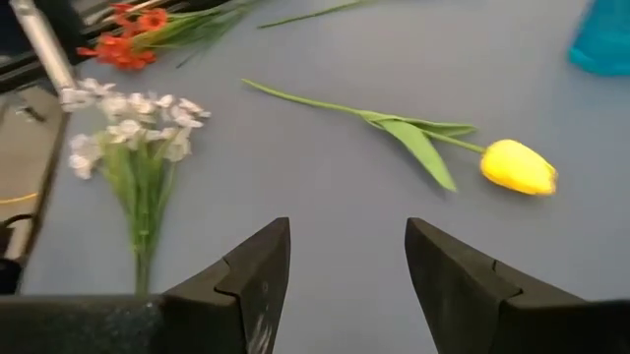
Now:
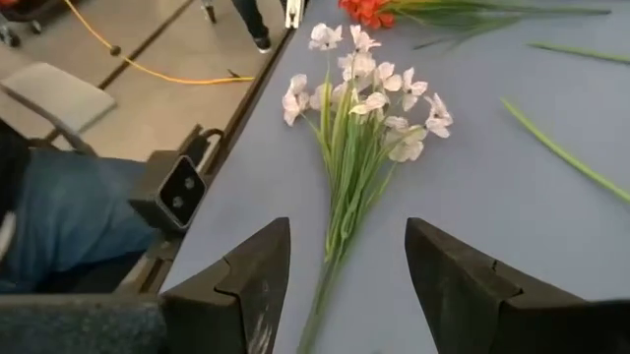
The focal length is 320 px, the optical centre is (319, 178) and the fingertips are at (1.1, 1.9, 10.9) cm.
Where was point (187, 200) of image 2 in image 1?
[3, 280]
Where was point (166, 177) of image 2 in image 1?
out of view
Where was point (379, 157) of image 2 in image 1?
[153, 167]
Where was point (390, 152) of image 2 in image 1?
[167, 155]
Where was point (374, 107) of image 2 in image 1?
[134, 131]
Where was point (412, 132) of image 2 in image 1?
[175, 133]
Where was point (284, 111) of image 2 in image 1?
[75, 170]
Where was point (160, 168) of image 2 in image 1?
out of view
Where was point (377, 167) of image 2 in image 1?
[157, 174]
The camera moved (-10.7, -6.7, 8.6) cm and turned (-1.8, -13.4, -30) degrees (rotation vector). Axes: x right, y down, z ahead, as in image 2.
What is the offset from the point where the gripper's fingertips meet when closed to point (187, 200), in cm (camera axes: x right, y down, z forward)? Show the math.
Same point in image 1: (3, 280)
Lens distortion: small
With the camera's turn undone = (3, 280) rotated by (1.8, 13.4, 30) degrees = (119, 129)
Parallax in y = 129 - 200 = -71 px
Pixels from centre = 129 - 178 = -49 px
Depth = (focal length × move down - pixels from centre × move ahead) / parallax = (320 × (-6.7) - (-49) × 8.6) / (-71) = (-2144 - (-421.4)) / (-71) = -1722.6 / (-71) = 24.3 cm
Right of the camera = (x - centre x) × depth / focal length = (187 - 319) × 24.3 / 320 = -10.0 cm
Down from the camera = (y - centre y) × depth / focal length = (200 - 178) × 24.3 / 320 = 1.7 cm
From the fingertips = (right, down, depth) - fingertips = (-10.0, 1.7, 24.3) - (1.1, 1.9, 10.9) = (-11.1, -0.2, 13.4) cm
Between the fingers? no
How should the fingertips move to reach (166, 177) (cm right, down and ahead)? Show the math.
Same point in image 1: out of view, so can't triangulate
Depth ≈ 21.4 cm
Right of the camera = (x - centre x) × depth / focal length = (166 - 319) × 21.4 / 320 = -10.2 cm
Down from the camera = (y - centre y) × depth / focal length = (177 - 178) × 21.4 / 320 = -0.1 cm
From the fingertips = (right, down, depth) - fingertips = (-10.2, -0.1, 21.4) - (1.1, 1.9, 10.9) = (-11.3, -2.0, 10.5) cm
Between the fingers? no
